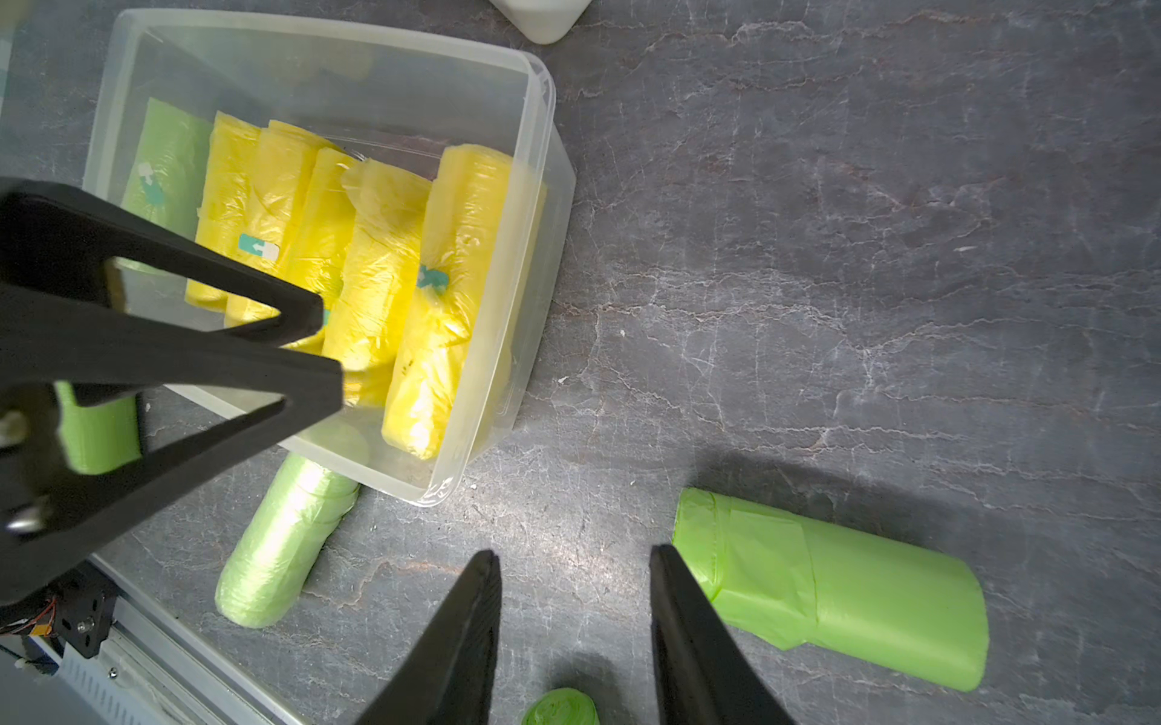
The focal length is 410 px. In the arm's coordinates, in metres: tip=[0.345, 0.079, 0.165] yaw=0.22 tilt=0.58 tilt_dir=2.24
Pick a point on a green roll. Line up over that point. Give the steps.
Green roll: at (800, 580)
Where the gripper would land: (644, 454)
Gap right in the picture ≈ 0.074 m
Gap up in the picture ≈ -0.040 m
Picture right, in the arm's axes = (cos(yaw), sin(yaw)) = (cos(0.22), sin(0.22)) = (0.976, 0.218)
Picture up, in the arm's axes = (-sin(yaw), cos(yaw)) = (-0.218, 0.976)
Move = gap right × picture right + gap up × picture up = 0.074 × (0.976, 0.218) + (-0.040) × (-0.218, 0.976) = (0.081, -0.023) m
Goal = tip + move = (0.345, 0.079) + (0.081, -0.023) = (0.426, 0.056) m
Length of the move = √(0.081² + (-0.023)²) = 0.084 m
Already lined up (within 0.02 m)? 0.084 ≥ 0.02, so no
